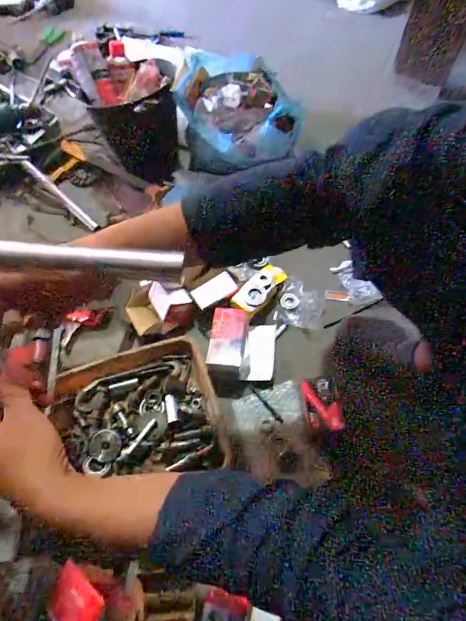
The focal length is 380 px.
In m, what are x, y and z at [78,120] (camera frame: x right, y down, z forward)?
(-0.519, -0.637, 1.275)

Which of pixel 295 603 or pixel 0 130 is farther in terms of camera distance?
pixel 0 130

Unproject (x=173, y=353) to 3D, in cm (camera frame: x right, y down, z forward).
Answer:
(-12.0, 8.7, 77.4)

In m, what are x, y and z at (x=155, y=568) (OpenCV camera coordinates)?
(-0.122, 0.404, 0.593)

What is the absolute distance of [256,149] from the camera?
0.83m

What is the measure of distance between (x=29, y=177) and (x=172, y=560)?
0.97 meters

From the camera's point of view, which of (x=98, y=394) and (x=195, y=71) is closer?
(x=98, y=394)

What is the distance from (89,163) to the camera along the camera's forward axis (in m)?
1.04

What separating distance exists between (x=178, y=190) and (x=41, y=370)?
52.3 centimetres

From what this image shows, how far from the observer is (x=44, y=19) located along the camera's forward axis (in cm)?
152.6

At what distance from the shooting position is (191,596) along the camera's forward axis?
57.2 centimetres

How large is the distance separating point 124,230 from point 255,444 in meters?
0.62

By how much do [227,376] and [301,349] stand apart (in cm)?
17.9

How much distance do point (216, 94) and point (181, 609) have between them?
3.057ft

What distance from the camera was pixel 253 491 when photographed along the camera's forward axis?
0.67m

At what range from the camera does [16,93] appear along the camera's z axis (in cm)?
120.4

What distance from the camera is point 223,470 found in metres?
0.69

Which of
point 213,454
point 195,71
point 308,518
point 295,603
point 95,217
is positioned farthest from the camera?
point 95,217

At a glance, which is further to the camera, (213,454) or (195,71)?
(195,71)

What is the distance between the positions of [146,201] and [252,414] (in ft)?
2.03

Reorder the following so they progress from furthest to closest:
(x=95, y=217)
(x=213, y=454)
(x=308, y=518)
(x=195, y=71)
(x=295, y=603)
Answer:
1. (x=95, y=217)
2. (x=195, y=71)
3. (x=213, y=454)
4. (x=308, y=518)
5. (x=295, y=603)

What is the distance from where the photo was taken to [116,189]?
3.350 ft

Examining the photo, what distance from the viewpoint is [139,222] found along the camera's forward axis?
96.9 cm
